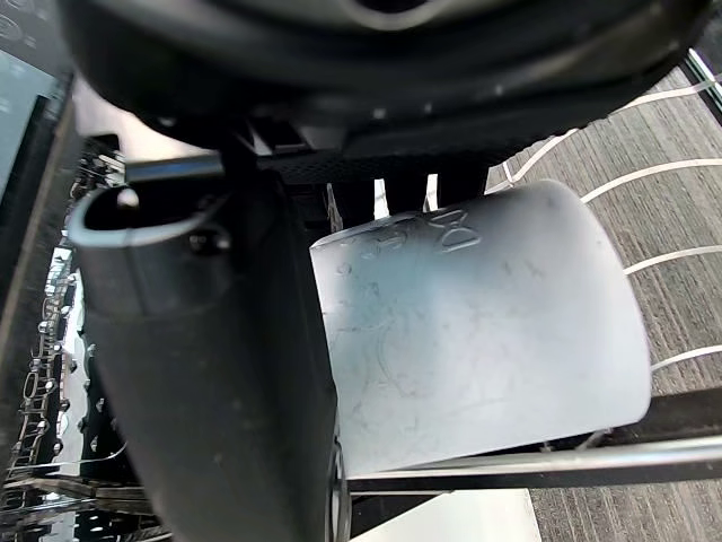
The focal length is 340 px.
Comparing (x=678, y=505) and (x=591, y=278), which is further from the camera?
(x=678, y=505)

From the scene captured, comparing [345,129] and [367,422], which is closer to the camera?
[345,129]

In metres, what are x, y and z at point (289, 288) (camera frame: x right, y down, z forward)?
(-0.014, 0.002, 0.061)

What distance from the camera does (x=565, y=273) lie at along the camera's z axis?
0.082 meters

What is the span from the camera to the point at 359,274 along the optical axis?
0.310ft

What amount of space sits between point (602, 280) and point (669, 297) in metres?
0.625

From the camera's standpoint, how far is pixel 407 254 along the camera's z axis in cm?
9.2

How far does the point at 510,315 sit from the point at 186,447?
7.2 centimetres

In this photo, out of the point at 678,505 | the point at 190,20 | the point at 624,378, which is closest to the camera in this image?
the point at 190,20

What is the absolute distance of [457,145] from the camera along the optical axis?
0.209ft

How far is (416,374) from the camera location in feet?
0.284

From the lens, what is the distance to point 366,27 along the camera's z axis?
4.1cm

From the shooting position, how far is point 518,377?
8.3 cm

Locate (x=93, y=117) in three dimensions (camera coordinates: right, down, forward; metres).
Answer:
(-0.042, -0.024, 0.051)

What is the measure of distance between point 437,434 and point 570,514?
61.7cm

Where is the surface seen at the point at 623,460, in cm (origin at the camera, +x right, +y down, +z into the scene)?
(9.5, 6.8, 12.6)

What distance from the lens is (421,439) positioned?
0.089 m

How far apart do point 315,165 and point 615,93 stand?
55 millimetres

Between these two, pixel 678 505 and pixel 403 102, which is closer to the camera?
pixel 403 102

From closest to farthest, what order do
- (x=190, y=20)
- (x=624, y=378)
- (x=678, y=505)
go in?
(x=190, y=20) < (x=624, y=378) < (x=678, y=505)

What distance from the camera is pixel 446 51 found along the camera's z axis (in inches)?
1.71

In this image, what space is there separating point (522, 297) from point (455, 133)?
45mm

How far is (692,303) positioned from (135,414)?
2.327ft
